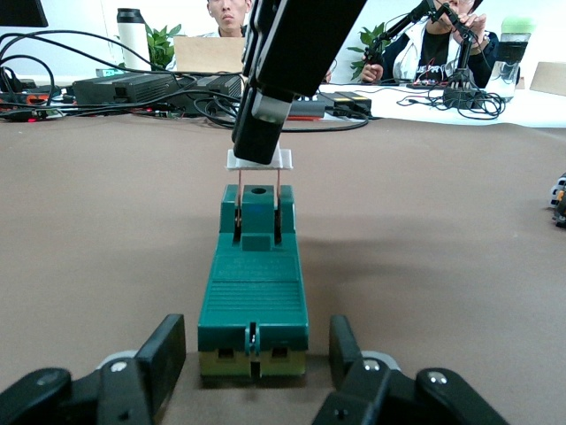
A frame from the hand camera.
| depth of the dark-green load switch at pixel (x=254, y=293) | 148 mm |
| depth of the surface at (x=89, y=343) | 159 mm |
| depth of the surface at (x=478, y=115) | 721 mm |
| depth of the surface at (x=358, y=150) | 452 mm |
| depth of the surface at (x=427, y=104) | 834 mm |
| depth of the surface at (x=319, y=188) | 335 mm |
